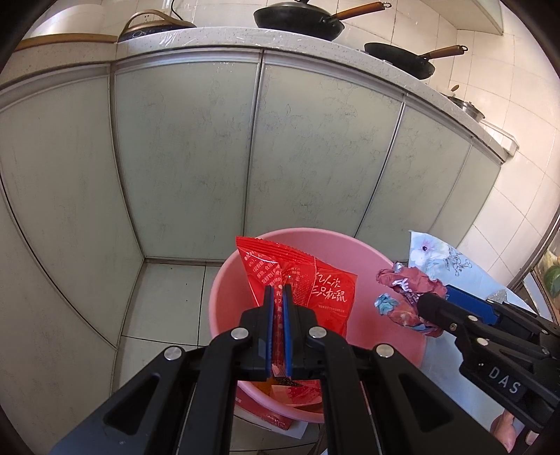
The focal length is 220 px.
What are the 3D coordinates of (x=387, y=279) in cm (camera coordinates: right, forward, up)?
(8.5, 15.2, -3.3)

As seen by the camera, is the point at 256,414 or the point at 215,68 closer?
the point at 256,414

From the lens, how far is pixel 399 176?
1.982ft

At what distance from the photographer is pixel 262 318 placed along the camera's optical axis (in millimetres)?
90

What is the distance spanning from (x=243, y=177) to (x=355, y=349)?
54.0 centimetres

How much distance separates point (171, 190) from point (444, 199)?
997 mm

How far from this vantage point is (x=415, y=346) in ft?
0.55

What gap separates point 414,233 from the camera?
329mm

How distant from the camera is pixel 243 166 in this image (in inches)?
21.17

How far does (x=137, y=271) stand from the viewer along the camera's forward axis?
2.122ft

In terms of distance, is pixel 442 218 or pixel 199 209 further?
pixel 442 218

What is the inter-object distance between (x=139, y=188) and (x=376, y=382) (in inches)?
26.39

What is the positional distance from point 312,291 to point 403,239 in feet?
2.77

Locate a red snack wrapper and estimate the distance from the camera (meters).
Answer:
[308,283], 0.138 meters

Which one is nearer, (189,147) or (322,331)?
(322,331)

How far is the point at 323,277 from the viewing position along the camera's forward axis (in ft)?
0.47

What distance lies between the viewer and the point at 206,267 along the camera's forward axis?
76.9 centimetres

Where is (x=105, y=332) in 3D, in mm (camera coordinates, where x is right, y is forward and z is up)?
(-465, 397, -255)

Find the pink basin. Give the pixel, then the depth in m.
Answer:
(369, 262), 0.263 m
